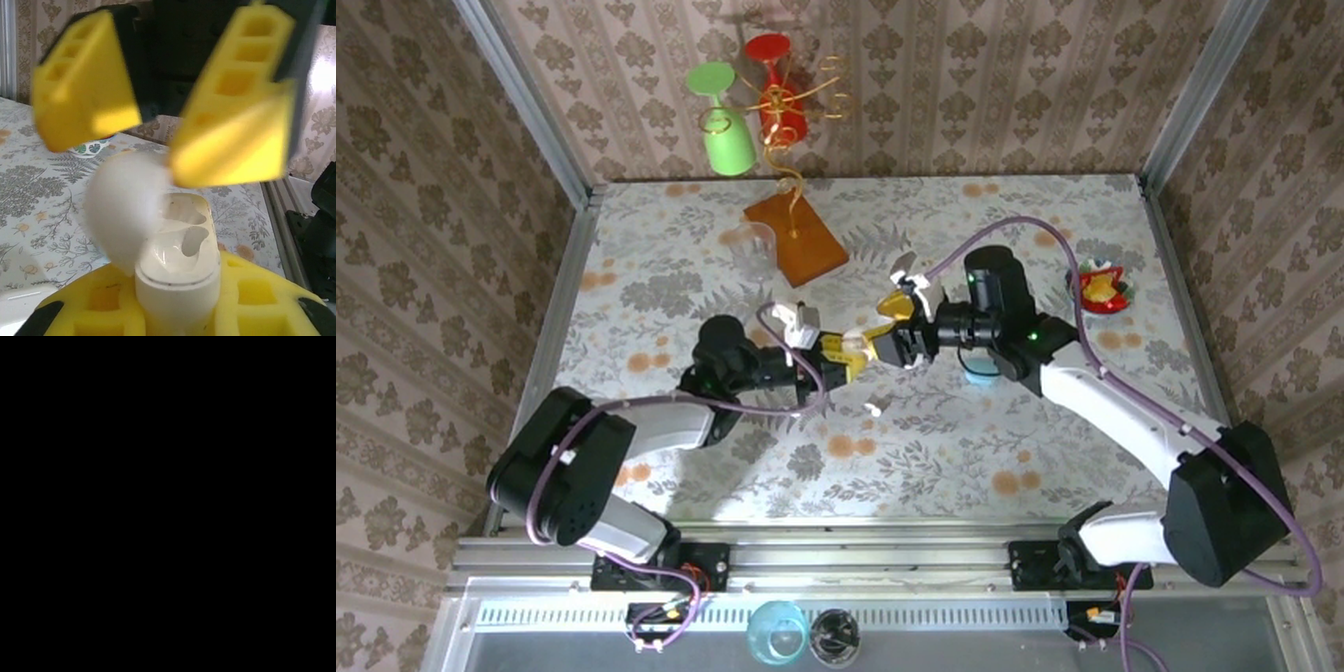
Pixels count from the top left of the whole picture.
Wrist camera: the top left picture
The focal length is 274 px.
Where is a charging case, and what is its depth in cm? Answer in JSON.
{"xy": [176, 280], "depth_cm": 5.6}
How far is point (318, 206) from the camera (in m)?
0.406
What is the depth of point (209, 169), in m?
0.076
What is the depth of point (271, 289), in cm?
6.5
